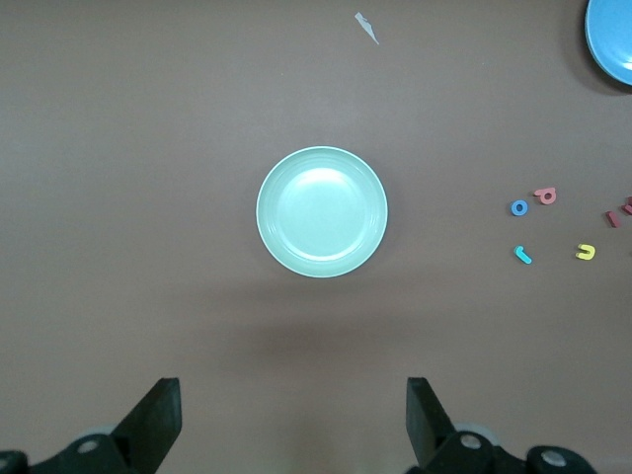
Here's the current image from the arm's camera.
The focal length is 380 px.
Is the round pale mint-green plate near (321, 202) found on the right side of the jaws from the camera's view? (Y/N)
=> Y
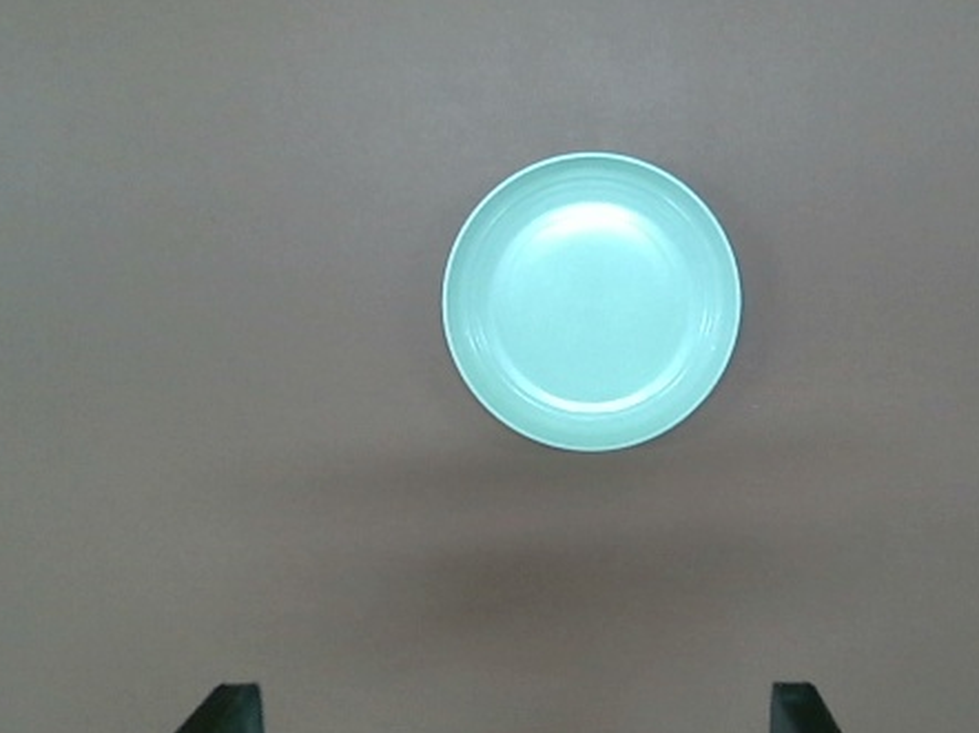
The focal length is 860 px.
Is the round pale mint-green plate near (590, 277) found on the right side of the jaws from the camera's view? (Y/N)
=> Y
